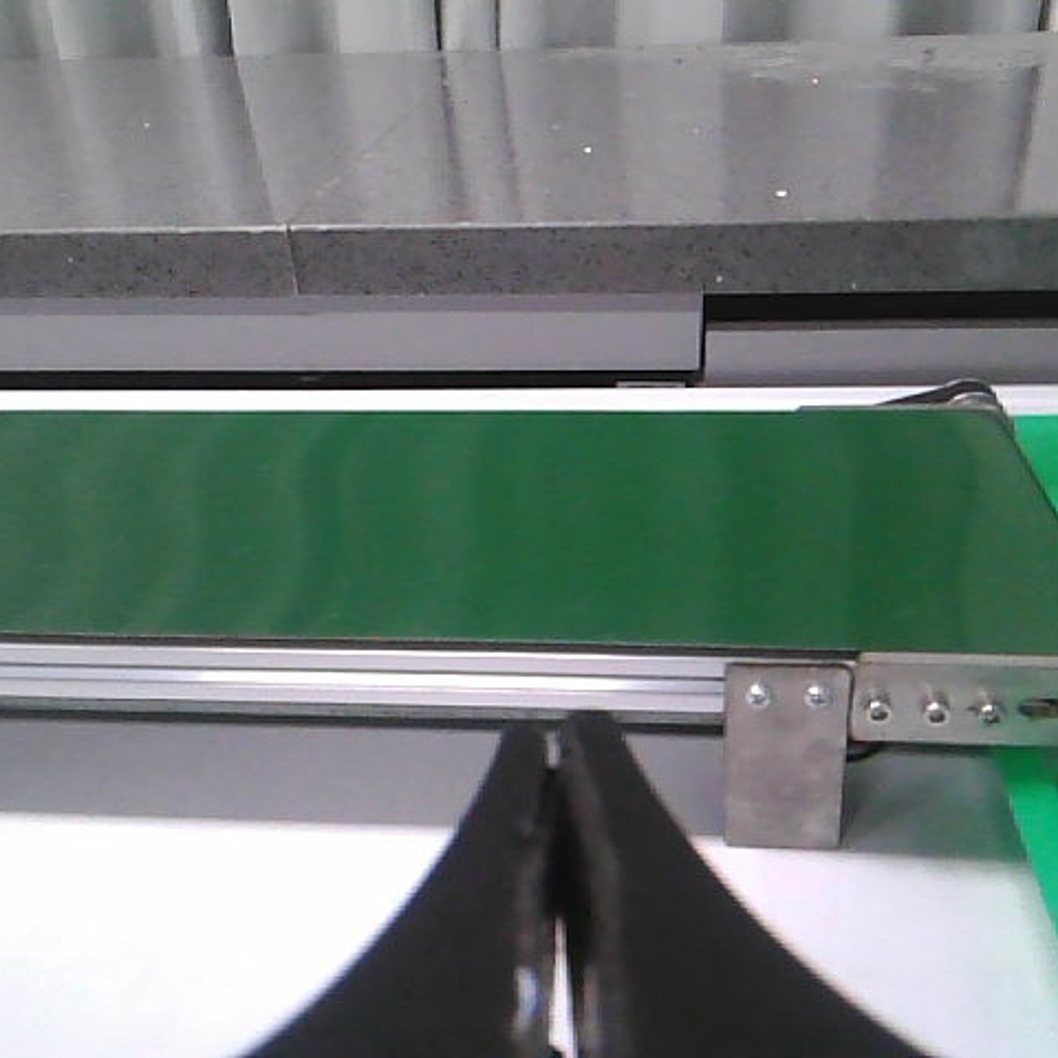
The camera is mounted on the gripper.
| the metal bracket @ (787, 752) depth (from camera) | 31.1 centimeters |
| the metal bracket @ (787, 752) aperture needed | 3.4 centimeters |
